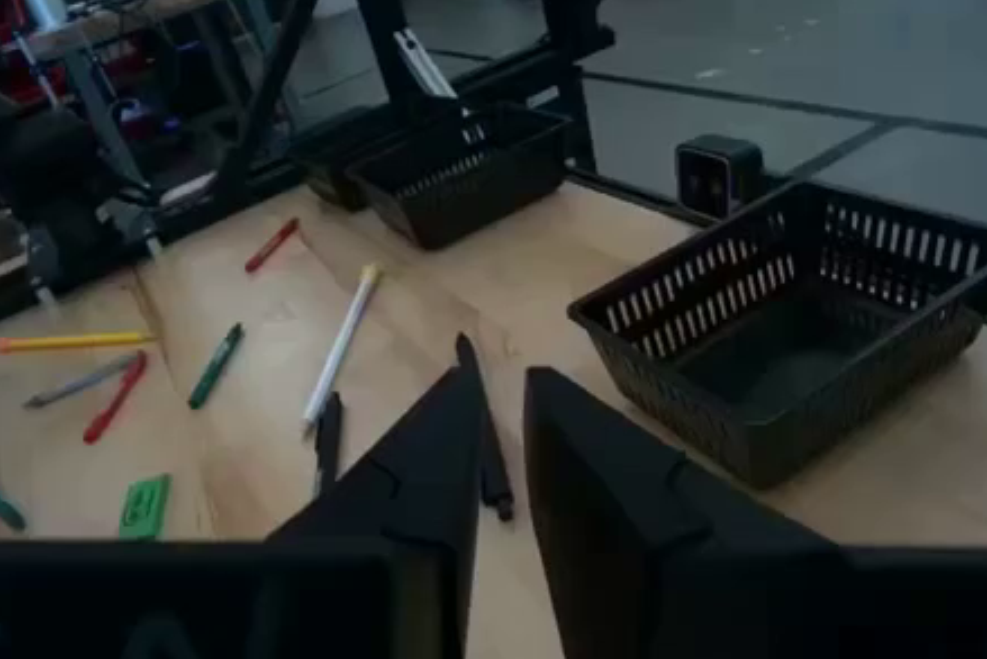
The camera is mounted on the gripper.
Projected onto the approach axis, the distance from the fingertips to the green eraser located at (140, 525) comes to 20.2 cm.
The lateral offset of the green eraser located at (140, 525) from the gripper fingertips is 16.5 cm left.
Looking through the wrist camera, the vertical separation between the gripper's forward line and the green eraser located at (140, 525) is 18.3 cm down.
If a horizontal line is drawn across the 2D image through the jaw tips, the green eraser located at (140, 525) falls below it.
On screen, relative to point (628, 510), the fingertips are higher.
